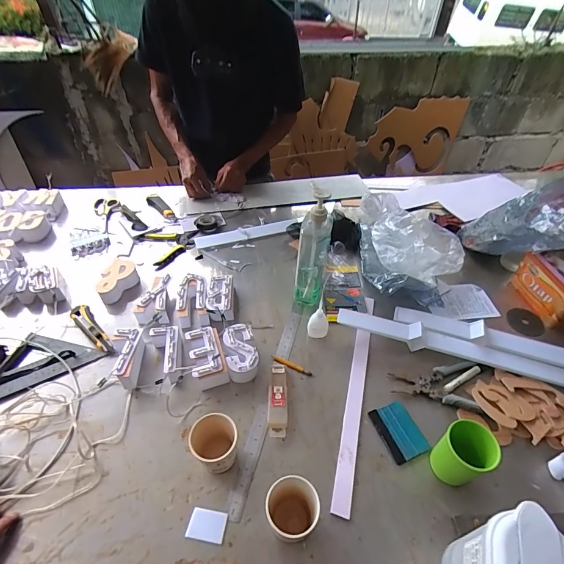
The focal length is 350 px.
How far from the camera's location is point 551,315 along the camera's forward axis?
0.821 metres

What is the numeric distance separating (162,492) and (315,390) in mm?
315

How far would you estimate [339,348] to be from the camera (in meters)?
0.765

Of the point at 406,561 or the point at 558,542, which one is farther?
the point at 406,561

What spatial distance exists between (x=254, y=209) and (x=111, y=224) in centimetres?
44.2

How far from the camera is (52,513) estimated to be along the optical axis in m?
0.547

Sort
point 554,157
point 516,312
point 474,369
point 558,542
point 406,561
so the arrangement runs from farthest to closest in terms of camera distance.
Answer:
1. point 554,157
2. point 516,312
3. point 474,369
4. point 406,561
5. point 558,542

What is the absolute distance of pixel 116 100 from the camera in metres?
1.773

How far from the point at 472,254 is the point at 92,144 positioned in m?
1.949

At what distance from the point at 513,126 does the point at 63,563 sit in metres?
2.631

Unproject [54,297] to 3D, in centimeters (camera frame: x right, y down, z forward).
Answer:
(-53.8, 3.7, 83.6)

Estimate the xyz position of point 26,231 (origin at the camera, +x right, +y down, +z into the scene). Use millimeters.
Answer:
(-718, -143, 993)

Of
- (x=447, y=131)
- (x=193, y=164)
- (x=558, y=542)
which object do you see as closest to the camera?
(x=558, y=542)

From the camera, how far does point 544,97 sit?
1968 millimetres

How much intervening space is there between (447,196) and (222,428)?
1185 mm

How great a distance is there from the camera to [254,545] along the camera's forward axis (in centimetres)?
52.8

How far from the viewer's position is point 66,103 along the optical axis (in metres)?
1.751

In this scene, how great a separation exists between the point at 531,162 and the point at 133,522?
2755 millimetres

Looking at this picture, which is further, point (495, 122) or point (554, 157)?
point (554, 157)

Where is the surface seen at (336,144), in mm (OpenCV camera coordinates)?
(295, -739, 1906)

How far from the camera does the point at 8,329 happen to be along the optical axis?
798mm

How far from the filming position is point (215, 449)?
0.549 metres

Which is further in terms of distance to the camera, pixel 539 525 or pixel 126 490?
pixel 126 490
